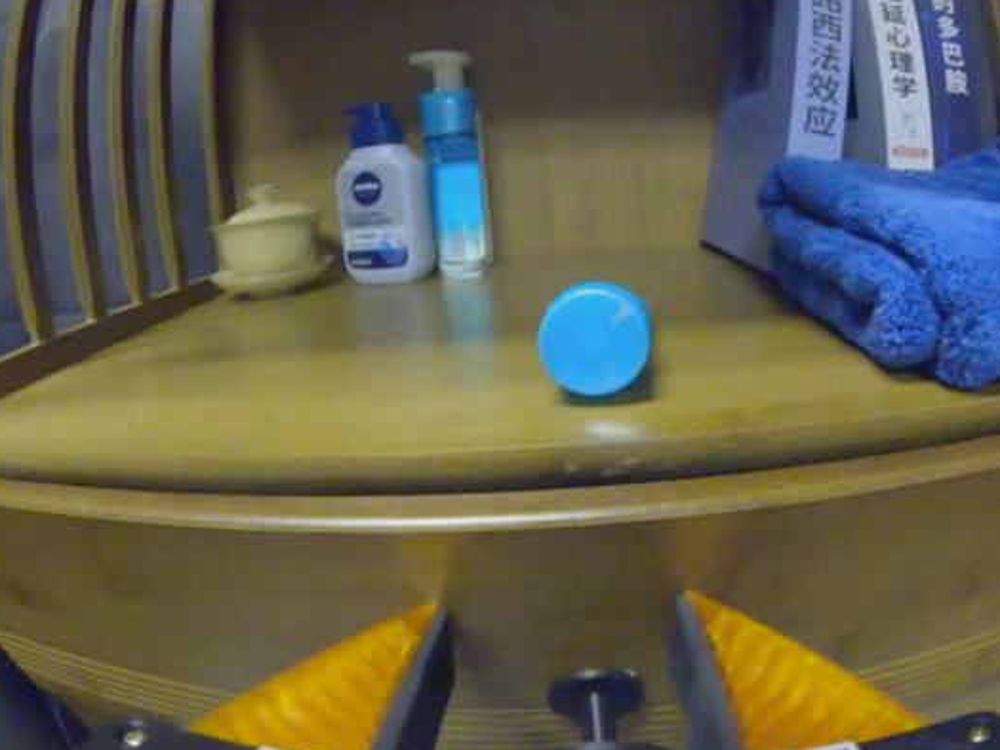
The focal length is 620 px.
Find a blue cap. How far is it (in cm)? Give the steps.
Pixel: (597, 339)
Edge pixels: (538, 338), (650, 338)
Apparent span = 650 − 538 = 112 px
Actual span ≈ 3.1 cm
Depth = focal length × actual span / apparent span = 620 × 3.1 / 112 = 17.2 cm
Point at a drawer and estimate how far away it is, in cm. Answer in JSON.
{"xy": [555, 596], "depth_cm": 13.4}
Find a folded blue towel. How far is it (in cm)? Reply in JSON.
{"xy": [987, 259], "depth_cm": 14.7}
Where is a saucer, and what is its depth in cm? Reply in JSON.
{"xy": [273, 284], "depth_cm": 38.0}
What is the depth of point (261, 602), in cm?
13.4
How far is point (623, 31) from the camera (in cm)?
42.1
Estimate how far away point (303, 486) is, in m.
0.145
